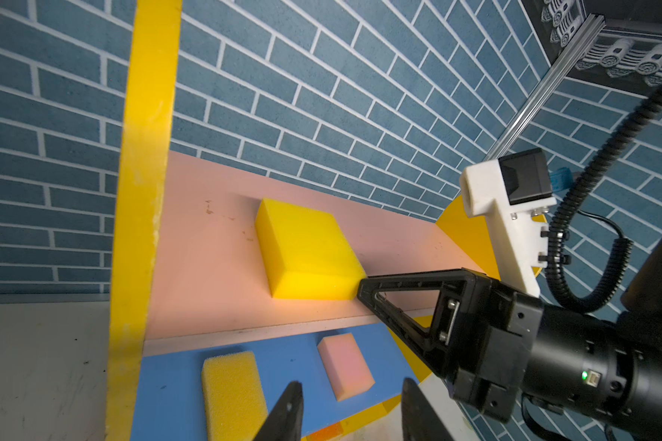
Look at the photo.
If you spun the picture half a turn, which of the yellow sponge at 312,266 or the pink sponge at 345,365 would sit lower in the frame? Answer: The yellow sponge
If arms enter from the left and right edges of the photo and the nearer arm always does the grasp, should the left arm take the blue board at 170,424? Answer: Yes
